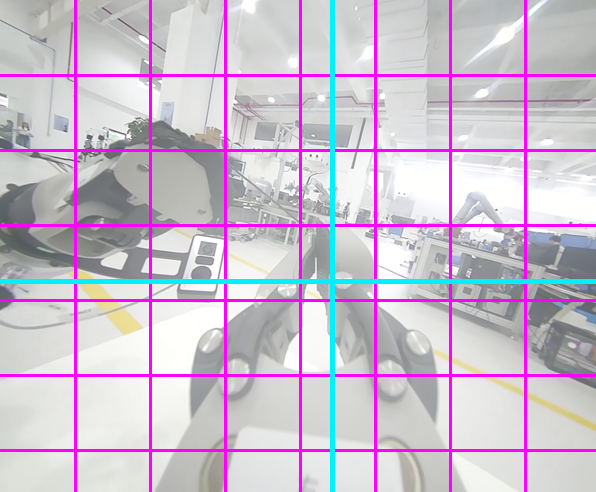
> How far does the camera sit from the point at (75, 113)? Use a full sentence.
Relative to the camera, the point at (75, 113) sits at a depth of 5.07m.
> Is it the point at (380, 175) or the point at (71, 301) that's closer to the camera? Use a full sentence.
Out of the point at (380, 175) and the point at (71, 301), closest to the camera is the point at (71, 301).
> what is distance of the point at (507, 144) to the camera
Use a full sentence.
In this image, the depth of the point at (507, 144) is roughly 5.39m.
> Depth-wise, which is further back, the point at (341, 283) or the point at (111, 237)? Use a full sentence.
Depth comparison of the point at (341, 283) and the point at (111, 237): the farther is the point at (111, 237).
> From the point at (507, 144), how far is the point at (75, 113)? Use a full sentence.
Going straight from the point at (507, 144) to the point at (75, 113) covers 10.91m.
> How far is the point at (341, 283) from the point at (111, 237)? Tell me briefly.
Straight-line distance, the point at (341, 283) to the point at (111, 237): 0.13m.
